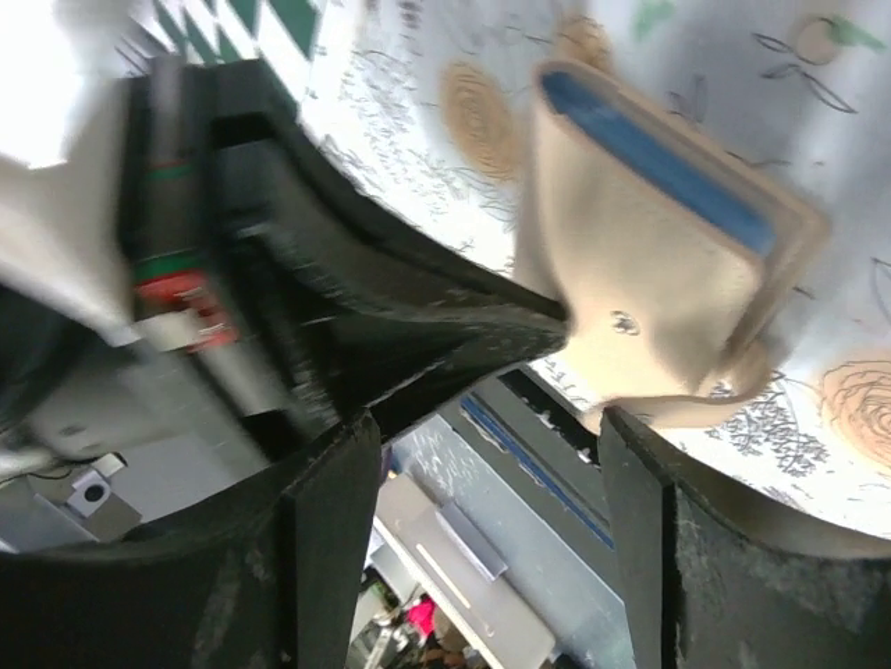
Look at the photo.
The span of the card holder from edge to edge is 7.3 cm.
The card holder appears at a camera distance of 13.5 cm.
